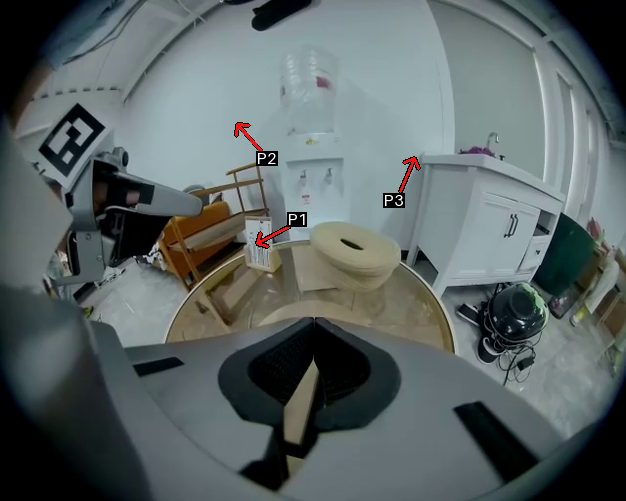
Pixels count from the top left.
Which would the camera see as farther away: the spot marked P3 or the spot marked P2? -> spot marked P2
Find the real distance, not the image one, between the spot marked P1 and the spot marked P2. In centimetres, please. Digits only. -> 114.4
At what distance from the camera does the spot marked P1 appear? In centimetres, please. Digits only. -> 38.8
